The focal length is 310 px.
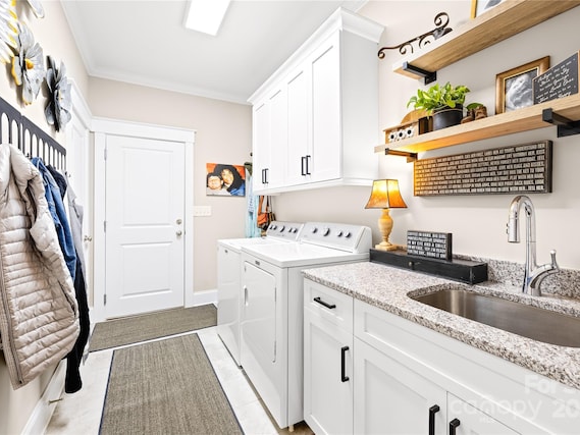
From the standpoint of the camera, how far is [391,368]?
3.48ft

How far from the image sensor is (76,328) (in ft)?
4.73

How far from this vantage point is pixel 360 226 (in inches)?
77.0

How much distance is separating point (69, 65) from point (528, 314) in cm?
328

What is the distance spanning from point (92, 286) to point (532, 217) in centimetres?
378

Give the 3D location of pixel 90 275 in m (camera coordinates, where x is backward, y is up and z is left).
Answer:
(-3.35, -0.60, 2.07)

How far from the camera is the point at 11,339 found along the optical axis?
1.19m

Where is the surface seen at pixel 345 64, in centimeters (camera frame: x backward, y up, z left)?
(-188, 92, -34)

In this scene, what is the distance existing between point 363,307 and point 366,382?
287mm

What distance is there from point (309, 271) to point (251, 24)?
2.07 metres

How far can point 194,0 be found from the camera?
223cm

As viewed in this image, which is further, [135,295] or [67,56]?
[135,295]

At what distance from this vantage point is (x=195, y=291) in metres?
3.83

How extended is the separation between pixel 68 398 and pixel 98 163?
2249mm

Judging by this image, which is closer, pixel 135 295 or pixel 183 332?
pixel 183 332

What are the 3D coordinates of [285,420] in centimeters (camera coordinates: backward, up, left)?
(-163, -105, 2)

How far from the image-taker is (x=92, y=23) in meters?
2.57

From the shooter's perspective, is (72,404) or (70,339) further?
(72,404)

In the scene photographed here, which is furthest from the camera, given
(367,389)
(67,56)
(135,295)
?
(135,295)

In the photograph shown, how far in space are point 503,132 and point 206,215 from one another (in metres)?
3.24

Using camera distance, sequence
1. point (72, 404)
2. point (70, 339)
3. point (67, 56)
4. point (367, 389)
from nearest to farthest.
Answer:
point (367, 389) → point (70, 339) → point (72, 404) → point (67, 56)

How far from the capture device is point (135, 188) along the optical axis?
11.6 ft

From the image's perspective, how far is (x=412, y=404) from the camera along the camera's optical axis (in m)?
0.99
